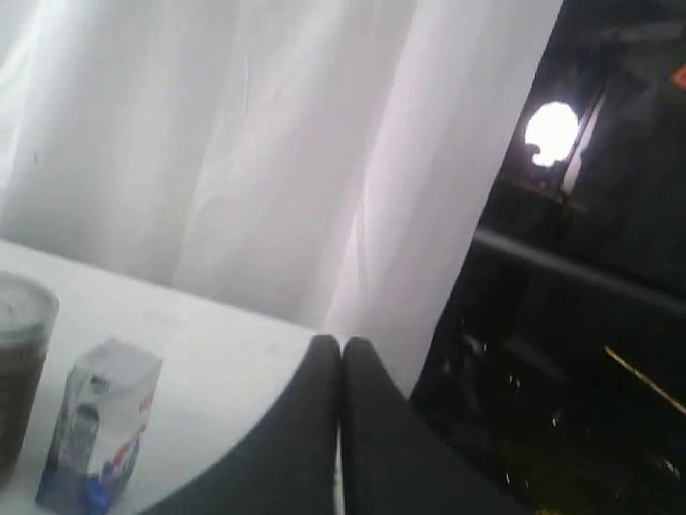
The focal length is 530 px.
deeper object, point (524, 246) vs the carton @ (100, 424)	point (524, 246)
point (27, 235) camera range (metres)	0.761
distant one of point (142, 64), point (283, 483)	point (142, 64)
